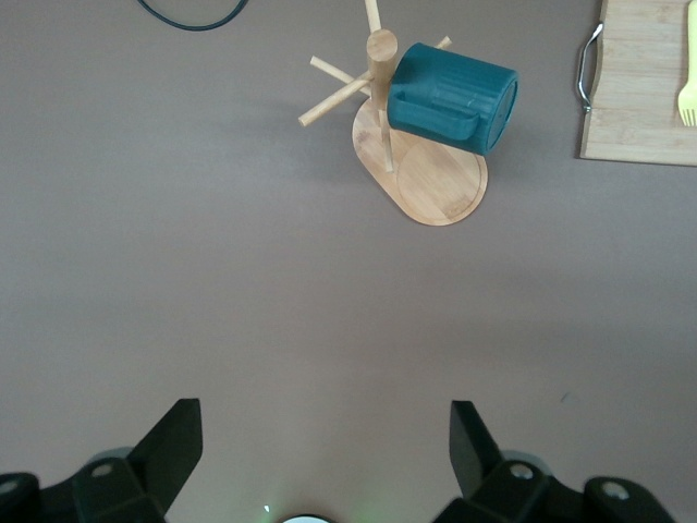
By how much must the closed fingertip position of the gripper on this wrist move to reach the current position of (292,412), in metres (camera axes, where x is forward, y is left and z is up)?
(0.520, 0.086, -0.175)

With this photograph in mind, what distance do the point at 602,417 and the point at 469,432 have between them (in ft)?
2.15

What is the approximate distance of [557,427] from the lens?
2.152ft

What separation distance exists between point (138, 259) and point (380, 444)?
486 millimetres

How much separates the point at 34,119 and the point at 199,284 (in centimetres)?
35.7

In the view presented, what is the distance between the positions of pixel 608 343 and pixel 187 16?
0.79m

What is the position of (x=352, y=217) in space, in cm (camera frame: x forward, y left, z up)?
(63.3, -0.1, 7.3)

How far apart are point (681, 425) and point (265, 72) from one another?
0.82 meters

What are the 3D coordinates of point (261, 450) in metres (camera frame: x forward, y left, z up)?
(0.699, 0.150, -0.306)

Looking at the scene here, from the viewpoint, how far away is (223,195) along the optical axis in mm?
641

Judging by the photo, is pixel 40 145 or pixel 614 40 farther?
pixel 40 145

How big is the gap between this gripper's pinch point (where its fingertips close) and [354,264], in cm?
48.3

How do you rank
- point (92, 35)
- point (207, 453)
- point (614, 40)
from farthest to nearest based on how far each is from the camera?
point (207, 453) → point (92, 35) → point (614, 40)

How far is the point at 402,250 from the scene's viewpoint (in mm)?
634

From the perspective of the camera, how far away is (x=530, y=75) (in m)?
0.59

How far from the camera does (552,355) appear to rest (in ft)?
2.10

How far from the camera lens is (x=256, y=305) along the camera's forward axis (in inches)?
26.09

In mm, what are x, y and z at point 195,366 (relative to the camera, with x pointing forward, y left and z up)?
(685, 255, -163)

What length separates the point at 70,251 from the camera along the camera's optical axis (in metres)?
0.67

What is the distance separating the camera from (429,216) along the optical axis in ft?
2.02

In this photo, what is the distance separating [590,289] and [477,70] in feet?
1.35

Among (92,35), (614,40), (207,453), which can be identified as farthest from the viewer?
(207,453)

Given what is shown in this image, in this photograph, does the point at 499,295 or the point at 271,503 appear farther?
the point at 271,503

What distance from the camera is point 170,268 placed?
2.176 feet

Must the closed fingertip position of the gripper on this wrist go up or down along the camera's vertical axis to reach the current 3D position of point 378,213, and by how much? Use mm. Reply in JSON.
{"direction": "up", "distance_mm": 141}

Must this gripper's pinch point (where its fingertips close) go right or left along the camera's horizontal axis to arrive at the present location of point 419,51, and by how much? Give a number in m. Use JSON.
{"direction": "right", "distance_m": 0.071}

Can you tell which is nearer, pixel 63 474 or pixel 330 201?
pixel 330 201
